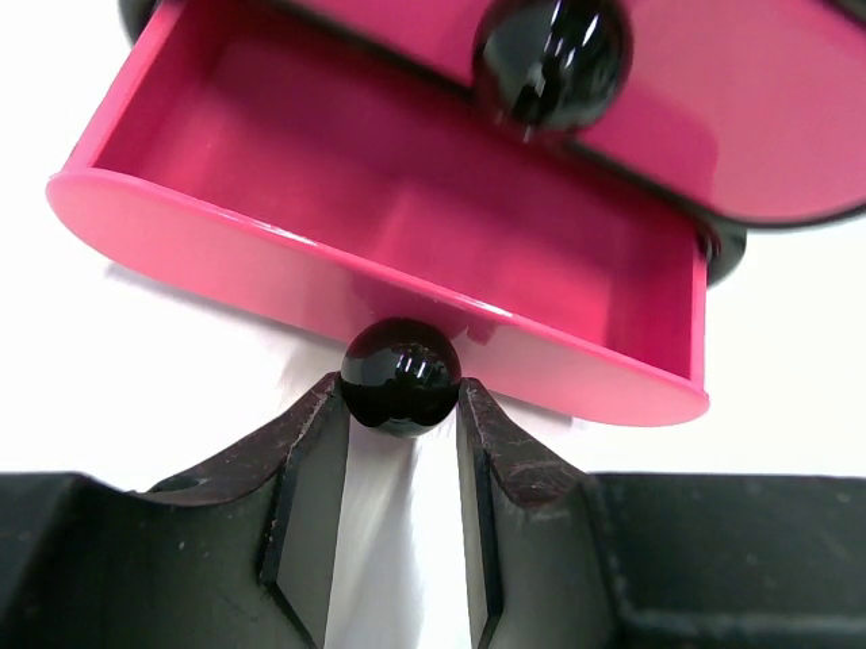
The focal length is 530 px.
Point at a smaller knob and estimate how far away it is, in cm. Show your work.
Location: (401, 365)
Endpoints: (344, 358), (458, 396)
Apparent span = √((458 − 344)² + (396 − 358)²) = 120 px
Actual span ≈ 2.9 cm
Depth = focal length × actual span / apparent span = 530 × 2.9 / 120 = 12.8 cm
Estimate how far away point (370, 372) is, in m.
0.125
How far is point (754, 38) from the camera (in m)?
0.099
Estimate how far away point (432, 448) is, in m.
0.166
